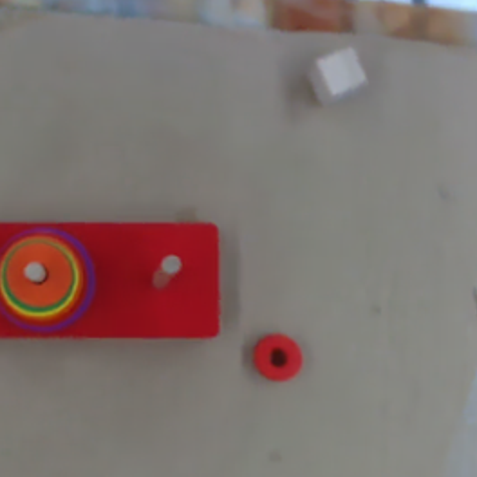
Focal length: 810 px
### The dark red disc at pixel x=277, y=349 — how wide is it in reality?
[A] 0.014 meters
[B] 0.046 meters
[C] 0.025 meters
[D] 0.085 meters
[C]

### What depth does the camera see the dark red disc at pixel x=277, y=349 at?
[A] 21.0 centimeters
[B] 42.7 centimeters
[B]

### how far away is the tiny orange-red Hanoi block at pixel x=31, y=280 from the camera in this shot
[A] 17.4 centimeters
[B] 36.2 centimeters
[B]

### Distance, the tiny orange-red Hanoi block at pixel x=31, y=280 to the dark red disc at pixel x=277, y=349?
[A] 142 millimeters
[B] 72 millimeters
[A]

